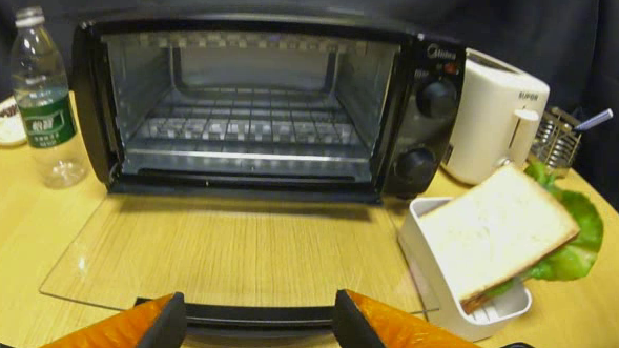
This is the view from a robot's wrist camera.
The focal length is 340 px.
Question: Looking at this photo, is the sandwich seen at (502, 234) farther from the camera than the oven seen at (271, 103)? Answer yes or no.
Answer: no

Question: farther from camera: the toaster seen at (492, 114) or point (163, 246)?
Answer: the toaster seen at (492, 114)

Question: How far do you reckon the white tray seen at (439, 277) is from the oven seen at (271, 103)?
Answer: approximately 31.6 cm

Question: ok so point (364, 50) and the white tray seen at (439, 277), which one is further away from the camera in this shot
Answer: point (364, 50)

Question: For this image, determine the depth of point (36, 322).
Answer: approximately 16.5 cm

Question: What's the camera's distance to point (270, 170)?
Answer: approximately 31.2 cm

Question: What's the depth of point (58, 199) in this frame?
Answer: approximately 28.4 cm

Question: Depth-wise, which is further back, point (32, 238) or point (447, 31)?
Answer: point (447, 31)

